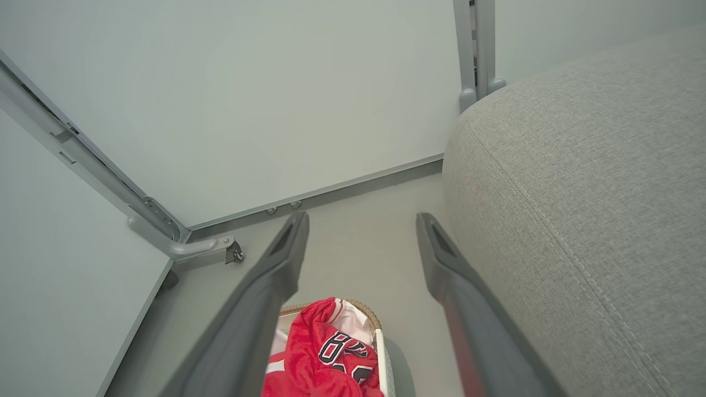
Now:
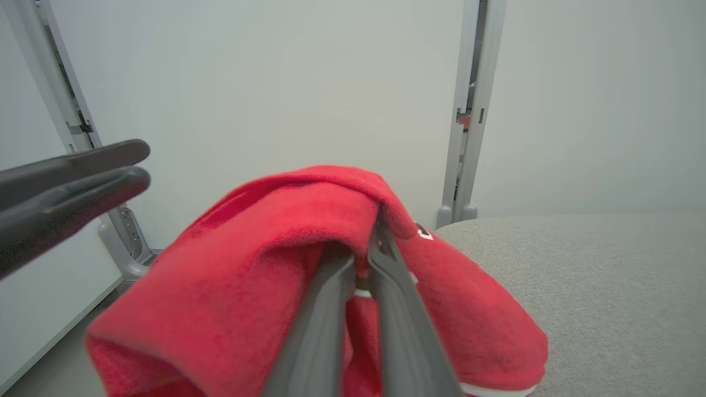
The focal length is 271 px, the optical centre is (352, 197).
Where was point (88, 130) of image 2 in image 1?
[74, 133]
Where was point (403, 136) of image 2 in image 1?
[396, 20]
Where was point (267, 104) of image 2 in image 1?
[229, 36]
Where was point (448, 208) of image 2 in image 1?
[470, 91]
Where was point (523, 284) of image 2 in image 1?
[584, 144]
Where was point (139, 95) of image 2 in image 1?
[100, 78]
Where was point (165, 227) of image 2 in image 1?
[190, 204]
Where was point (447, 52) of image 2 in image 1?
out of view
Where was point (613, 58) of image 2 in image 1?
out of view
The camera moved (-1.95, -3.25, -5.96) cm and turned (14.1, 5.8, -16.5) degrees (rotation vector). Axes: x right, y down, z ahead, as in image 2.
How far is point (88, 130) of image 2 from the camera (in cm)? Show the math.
In image 1: (74, 133)
Lens distortion: too large to triangulate
Depth ≈ 69.9 cm
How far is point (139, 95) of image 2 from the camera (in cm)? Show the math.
In image 1: (100, 78)
Lens distortion: too large to triangulate
Depth ≈ 66.2 cm
